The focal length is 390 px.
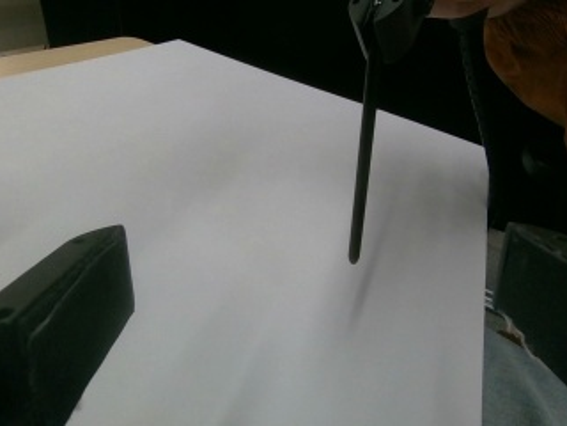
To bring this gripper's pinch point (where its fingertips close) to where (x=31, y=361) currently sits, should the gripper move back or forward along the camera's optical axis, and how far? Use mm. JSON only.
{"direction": "back", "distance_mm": 59}

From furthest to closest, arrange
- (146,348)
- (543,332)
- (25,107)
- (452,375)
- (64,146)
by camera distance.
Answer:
(25,107) > (64,146) > (452,375) > (146,348) > (543,332)

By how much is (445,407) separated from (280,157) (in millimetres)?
253

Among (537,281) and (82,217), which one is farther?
(82,217)

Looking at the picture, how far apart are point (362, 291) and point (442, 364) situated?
0.06 metres

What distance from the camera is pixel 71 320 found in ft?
0.21

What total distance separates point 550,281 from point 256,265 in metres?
0.20

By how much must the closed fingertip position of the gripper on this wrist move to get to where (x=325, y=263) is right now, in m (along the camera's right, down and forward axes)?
(0.022, 0.028, 0.159)

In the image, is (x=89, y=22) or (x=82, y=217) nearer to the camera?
(x=82, y=217)

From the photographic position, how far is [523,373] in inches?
11.79

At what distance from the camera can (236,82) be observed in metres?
0.51

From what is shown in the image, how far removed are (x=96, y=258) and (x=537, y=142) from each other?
0.44 metres

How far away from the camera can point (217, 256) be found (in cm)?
25.4

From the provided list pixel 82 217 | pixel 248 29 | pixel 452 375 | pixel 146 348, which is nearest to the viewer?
pixel 146 348

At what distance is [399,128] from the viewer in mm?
499

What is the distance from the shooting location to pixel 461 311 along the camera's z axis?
0.856 feet

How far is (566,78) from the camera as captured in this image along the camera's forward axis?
0.27 m

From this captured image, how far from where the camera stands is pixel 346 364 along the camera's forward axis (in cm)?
21.0

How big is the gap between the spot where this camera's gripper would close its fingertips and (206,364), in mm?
115

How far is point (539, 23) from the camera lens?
0.26 meters

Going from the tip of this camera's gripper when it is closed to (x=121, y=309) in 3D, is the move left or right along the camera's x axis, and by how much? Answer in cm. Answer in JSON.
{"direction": "left", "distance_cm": 4.3}

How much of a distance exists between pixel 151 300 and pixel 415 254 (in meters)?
0.20

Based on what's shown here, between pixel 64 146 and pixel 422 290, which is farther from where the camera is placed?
pixel 64 146

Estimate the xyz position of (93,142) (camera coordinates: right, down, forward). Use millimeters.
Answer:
(-166, -61, 329)

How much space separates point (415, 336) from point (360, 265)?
62 millimetres

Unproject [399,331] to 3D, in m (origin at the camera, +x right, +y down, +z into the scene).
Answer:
(0.071, 0.073, 0.237)

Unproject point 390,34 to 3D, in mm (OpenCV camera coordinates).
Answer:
(41, -68, 148)
